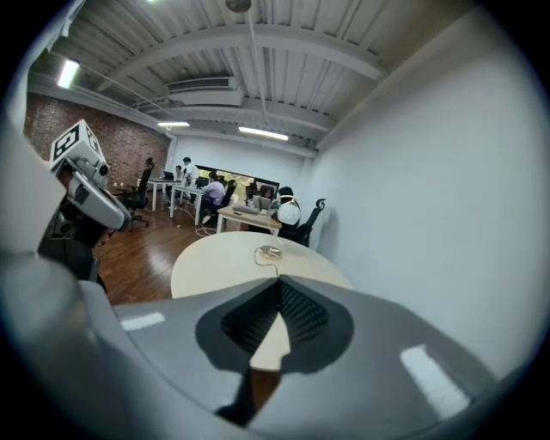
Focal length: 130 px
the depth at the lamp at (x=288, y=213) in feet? The image puts the lamp at (x=288, y=213) at a depth of 2.3 ft.
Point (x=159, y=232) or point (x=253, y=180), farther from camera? In this photo, of point (x=159, y=232) and point (x=253, y=180), the more distant one is point (x=253, y=180).
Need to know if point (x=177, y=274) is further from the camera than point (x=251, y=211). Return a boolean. False
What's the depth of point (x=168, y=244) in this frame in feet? The z-distance from the camera to point (x=168, y=244) is 5.3 ft.
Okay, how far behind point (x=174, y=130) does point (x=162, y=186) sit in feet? The difference in camera distance, point (x=162, y=186) minus point (x=174, y=130), is 2.7 ft.
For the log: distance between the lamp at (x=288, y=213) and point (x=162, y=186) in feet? The estimated distance from point (x=162, y=186) to the lamp at (x=288, y=213) is 19.4 ft.
